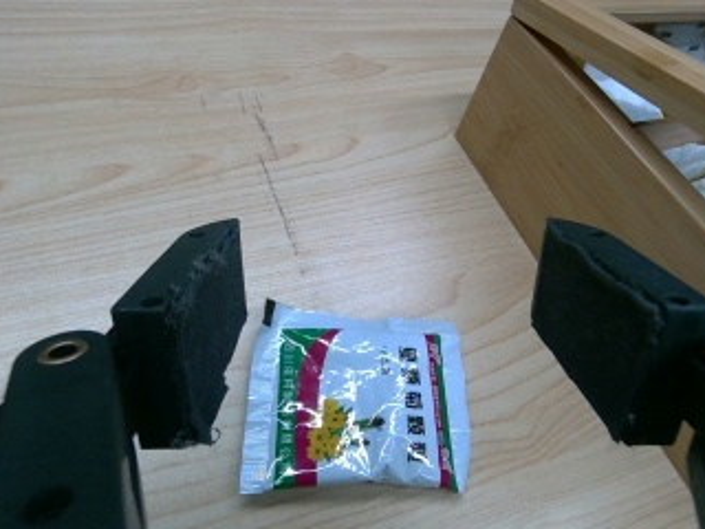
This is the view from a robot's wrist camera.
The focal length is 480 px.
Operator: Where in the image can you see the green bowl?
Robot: I can't tell, because I don't see any green bowl.
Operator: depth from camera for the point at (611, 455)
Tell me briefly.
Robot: 18.7 centimeters.
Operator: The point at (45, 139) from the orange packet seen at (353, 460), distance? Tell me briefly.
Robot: No orange packet in view, so I can't say.
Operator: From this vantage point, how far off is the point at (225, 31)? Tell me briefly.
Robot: Its depth is about 29.7 centimeters.
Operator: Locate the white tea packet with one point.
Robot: (355, 402)
